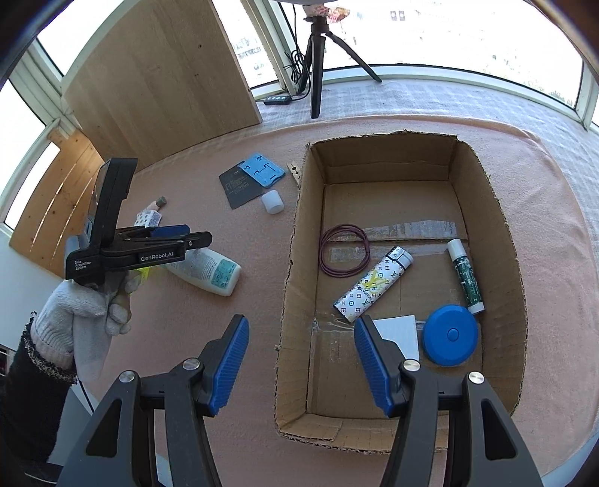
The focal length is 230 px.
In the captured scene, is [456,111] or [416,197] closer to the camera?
[416,197]

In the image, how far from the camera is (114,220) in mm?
152

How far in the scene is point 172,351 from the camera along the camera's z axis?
9.44 inches

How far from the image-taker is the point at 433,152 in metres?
0.194

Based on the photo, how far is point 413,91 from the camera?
32.1 centimetres

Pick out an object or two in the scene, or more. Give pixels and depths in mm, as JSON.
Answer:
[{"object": "cardboard box", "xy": [296, 270], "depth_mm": 172}]

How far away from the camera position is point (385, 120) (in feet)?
0.964

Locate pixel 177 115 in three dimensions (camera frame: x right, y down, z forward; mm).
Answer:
(-269, -315, 379)

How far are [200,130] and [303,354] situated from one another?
48.2 cm

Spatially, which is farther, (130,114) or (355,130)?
(130,114)

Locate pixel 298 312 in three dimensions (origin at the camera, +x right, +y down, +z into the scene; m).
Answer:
(-0.001, 0.040, 0.172)

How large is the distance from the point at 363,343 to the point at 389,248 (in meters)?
0.132

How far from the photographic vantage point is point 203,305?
0.828 feet

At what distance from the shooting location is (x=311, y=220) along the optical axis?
210 mm

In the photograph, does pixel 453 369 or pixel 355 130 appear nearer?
pixel 453 369

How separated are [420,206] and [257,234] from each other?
186mm

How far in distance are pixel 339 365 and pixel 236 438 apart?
0.134 m

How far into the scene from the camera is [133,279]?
0.200 m
